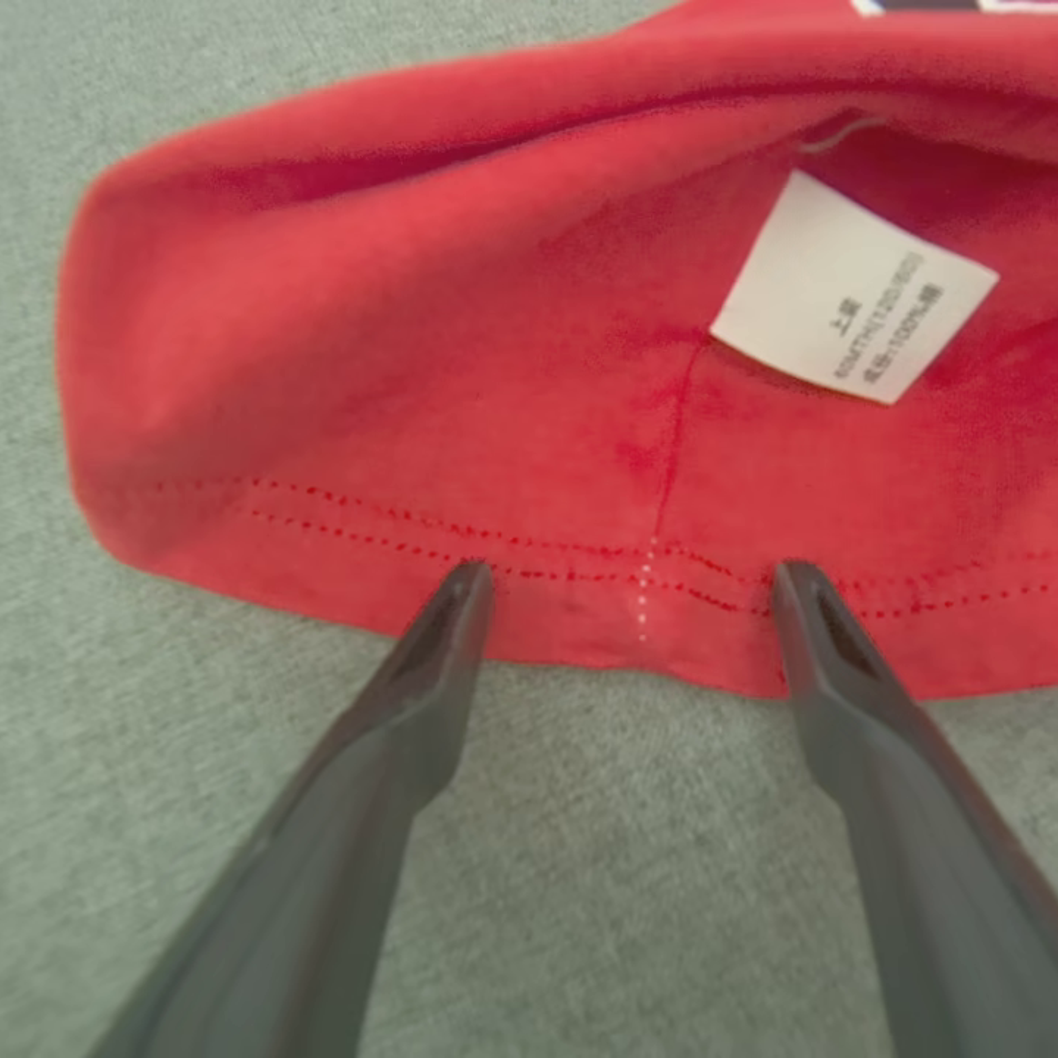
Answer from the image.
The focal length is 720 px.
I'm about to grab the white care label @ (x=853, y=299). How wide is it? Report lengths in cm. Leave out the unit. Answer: 2.9
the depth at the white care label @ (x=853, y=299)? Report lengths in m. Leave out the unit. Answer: 0.096
